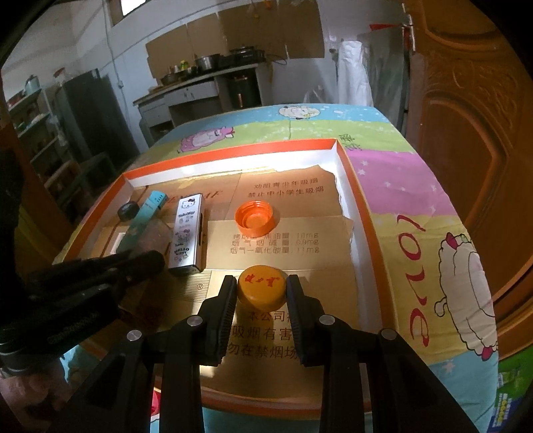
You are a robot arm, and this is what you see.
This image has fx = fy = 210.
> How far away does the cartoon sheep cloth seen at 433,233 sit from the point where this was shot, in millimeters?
Somewhere near 134 millimeters.
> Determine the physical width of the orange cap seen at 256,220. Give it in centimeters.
My estimate is 2.9 centimeters.
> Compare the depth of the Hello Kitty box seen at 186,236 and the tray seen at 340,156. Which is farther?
The more distant is the tray.
